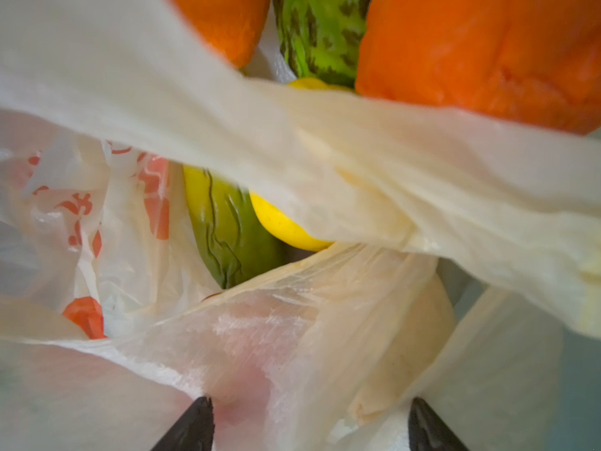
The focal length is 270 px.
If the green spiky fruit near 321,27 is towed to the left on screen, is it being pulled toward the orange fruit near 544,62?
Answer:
no
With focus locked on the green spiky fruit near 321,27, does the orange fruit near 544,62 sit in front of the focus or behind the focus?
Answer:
in front of the focus
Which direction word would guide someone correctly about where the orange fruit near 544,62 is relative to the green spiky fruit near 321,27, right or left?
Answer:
right
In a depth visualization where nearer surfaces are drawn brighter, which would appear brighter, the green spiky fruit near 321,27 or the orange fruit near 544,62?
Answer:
the orange fruit
